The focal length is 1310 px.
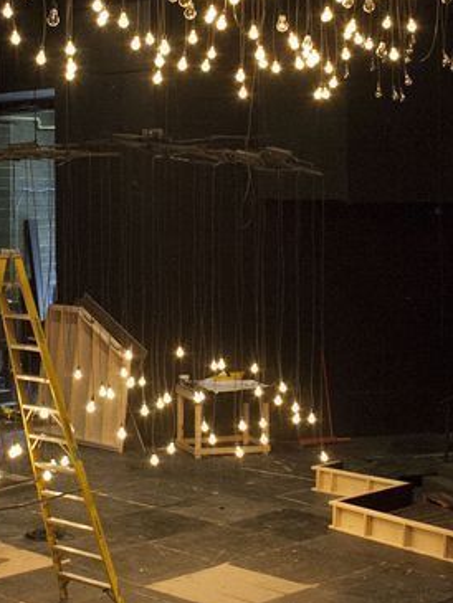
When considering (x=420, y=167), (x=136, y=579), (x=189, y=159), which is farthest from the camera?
(x=420, y=167)

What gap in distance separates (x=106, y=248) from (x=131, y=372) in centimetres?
215

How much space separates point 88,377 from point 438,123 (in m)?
5.24

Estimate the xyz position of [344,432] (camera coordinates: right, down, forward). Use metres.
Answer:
(1.48, 1.64, 16.60)

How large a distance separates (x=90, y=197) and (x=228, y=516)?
6.10 m

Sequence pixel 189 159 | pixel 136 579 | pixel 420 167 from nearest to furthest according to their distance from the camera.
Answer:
pixel 136 579, pixel 189 159, pixel 420 167

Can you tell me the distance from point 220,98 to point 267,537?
253 inches

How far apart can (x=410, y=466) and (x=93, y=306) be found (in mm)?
4202

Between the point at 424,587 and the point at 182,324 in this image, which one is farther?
the point at 182,324

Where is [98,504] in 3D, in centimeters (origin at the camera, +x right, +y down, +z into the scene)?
(-125, 198, 1272)

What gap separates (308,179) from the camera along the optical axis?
51.5ft

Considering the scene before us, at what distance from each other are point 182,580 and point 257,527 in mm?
1739

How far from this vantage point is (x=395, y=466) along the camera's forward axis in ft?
48.3

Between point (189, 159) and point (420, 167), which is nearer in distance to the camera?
point (189, 159)

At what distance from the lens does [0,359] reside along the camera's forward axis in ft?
62.9

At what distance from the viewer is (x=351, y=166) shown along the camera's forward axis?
15530mm

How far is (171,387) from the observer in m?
16.1

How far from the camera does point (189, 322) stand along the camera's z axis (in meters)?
16.2

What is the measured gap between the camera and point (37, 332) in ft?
29.2

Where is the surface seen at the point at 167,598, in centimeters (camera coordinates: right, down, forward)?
(-44, 222, 984)

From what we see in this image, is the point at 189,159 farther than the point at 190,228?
No

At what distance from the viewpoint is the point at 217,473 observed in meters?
14.1

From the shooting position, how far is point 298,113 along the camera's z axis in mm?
15830
